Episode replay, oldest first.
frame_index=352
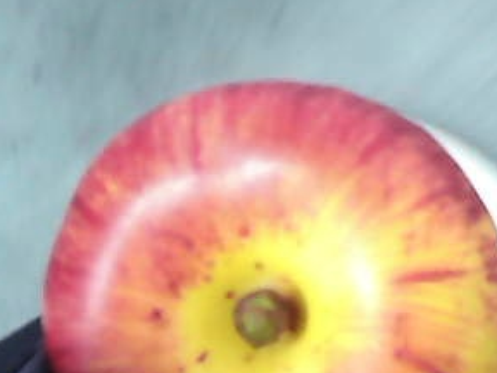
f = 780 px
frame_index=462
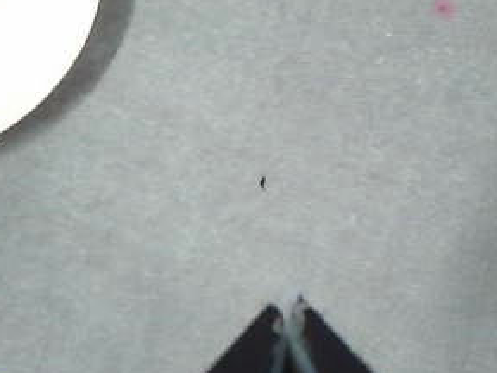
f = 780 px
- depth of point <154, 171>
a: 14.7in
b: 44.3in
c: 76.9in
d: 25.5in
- a
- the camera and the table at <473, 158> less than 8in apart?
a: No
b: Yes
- a
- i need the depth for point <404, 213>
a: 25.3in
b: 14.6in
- b
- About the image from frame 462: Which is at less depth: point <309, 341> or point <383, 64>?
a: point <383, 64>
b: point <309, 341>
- b
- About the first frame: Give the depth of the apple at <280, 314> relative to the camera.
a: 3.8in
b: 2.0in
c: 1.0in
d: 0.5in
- a
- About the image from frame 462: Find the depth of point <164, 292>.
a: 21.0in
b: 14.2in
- b
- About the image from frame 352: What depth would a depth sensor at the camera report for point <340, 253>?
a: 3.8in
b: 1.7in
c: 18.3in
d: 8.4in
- a
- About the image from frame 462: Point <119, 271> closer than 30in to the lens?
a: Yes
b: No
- a
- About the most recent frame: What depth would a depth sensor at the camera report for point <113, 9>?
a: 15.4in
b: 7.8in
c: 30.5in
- a
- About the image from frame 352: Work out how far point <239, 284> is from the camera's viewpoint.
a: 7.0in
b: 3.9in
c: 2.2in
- b
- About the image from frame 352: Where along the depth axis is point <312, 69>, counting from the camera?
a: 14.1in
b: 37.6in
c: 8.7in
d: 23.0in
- a
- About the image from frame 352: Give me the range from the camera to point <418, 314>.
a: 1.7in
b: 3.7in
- b
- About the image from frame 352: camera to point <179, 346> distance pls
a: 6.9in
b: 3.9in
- b
